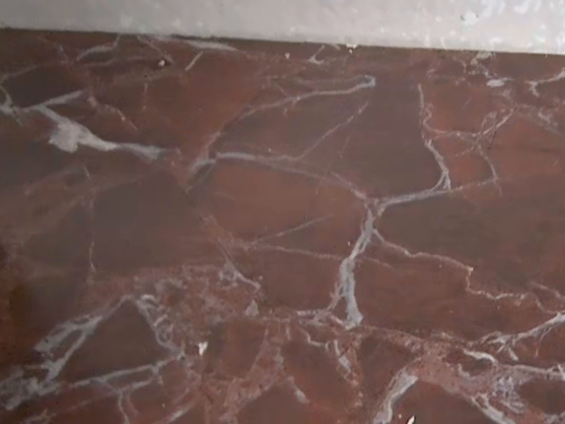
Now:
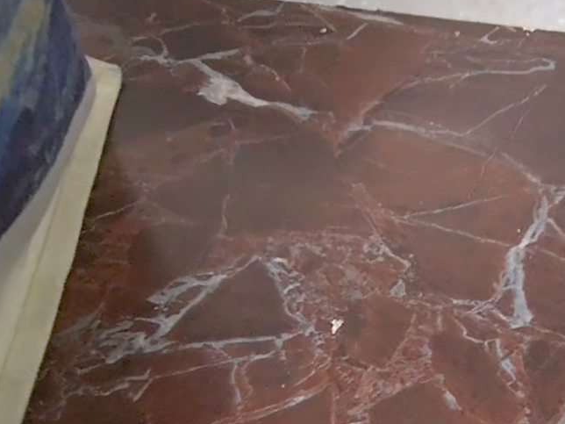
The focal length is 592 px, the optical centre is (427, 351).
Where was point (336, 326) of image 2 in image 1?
[202, 348]
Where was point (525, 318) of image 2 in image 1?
[357, 319]
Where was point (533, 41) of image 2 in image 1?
[356, 58]
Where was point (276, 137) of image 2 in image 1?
[130, 179]
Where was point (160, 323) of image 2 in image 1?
[48, 368]
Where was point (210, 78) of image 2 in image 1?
[58, 124]
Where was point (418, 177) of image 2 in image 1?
[261, 205]
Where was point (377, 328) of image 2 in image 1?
[237, 345]
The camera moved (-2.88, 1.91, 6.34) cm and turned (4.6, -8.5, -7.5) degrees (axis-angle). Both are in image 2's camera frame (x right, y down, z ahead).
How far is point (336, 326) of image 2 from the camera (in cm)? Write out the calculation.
In image 1: (202, 348)
Lens distortion: small
Corrected for the turn = (202, 348) rotated by (-4.6, 8.5, 7.5) degrees = (297, 372)
Parallax in y = 372 − 326 = 46 px
Pixels from centre = 372 − 351 = 21 px
Depth = (focal length × move down − pixels from centre × move ahead) / parallax = (592 × 1.91 − 21 × 6.34) / 46 = (1130.72 − 133.14) / 46 = 997.58 / 46 = 21.7 cm
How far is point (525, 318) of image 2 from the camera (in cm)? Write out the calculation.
In image 1: (357, 319)
Lens distortion: small
Corrected for the turn = (357, 319) rotated by (-4.6, 8.5, 7.5) degrees = (447, 363)
Parallax in x = 447 − 525 = -78 px
Pixels from centre = 447 − 427 = 20 px
Depth = (focal length × move right − pixels from centre × move ahead) / parallax = (592 × (-2.88) − 20 × 6.34) / (-78) = (-1704.96 − 126.8) / (-78) = -1831.76 / (-78) = 23.5 cm
